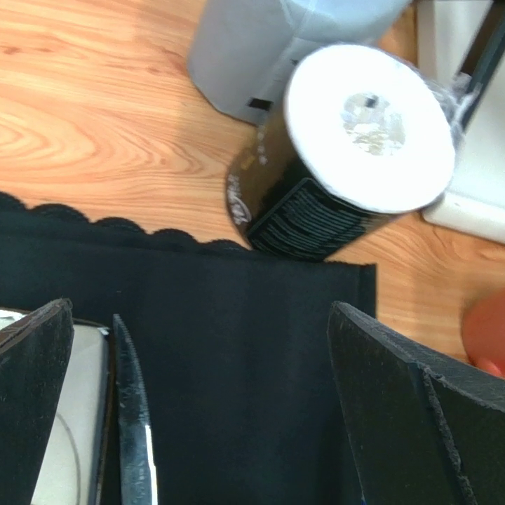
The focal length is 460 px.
**Were the photo reflected across its horizontal midline, where would the knife @ (132,421) end up, left or right?**
left

**Is a small rightward camera yaw a good way to centre the knife @ (132,421)?**
no

